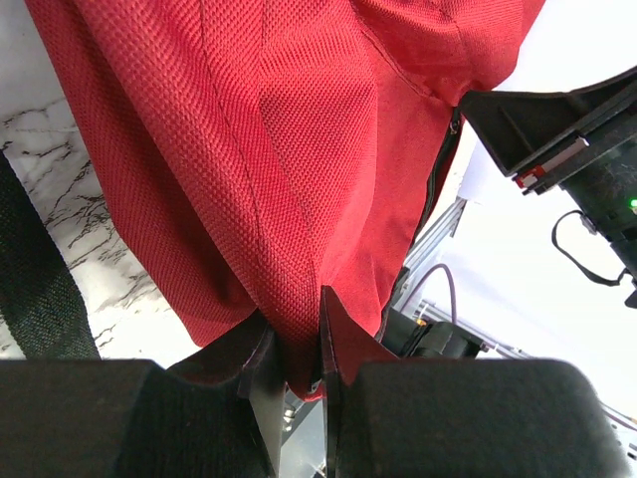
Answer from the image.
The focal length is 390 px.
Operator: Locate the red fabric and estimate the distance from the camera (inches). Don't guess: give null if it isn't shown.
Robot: x=289, y=329, 4 in
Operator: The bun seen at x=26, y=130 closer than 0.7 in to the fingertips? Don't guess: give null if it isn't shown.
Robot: null
